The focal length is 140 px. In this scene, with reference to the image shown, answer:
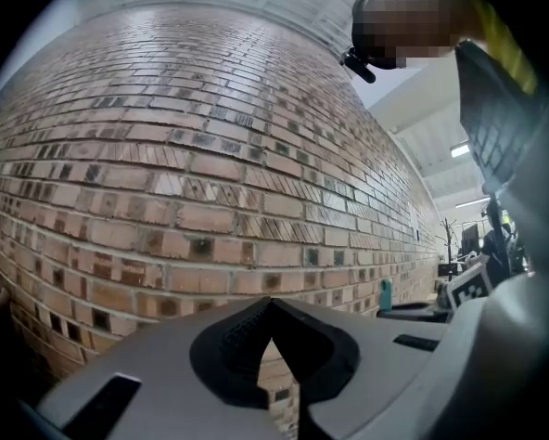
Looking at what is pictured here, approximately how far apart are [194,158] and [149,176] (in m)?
0.10

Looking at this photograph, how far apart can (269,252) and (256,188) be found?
151 millimetres

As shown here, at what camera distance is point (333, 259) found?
1.278ft

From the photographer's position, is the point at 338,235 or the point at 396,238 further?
the point at 396,238

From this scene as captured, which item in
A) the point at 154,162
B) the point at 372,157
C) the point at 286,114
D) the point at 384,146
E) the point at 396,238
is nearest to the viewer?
the point at 154,162

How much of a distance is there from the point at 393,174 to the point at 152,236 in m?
1.31

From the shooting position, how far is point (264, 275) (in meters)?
0.29

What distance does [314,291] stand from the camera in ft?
1.12

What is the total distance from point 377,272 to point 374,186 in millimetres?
413

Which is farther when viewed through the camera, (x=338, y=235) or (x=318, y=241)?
(x=338, y=235)

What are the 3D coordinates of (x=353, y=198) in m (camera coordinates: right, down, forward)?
(0.306, -0.086, 0.498)

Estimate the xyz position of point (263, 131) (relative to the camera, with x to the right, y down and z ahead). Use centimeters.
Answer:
(-3.1, -26.2, 37.6)

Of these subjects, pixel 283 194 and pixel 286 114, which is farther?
pixel 286 114

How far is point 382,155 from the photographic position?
0.80 m

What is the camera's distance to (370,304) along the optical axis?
17.32 inches

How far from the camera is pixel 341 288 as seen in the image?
15.14 inches

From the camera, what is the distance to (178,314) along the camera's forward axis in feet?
0.67

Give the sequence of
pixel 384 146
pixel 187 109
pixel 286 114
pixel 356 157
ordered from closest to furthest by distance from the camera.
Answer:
pixel 187 109 < pixel 286 114 < pixel 356 157 < pixel 384 146

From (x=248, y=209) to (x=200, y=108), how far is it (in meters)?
0.32

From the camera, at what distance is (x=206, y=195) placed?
0.27 m

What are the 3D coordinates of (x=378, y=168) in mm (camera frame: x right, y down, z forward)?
(618, -311, 699)

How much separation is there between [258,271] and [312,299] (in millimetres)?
175

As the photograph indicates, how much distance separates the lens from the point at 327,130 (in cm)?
52.9
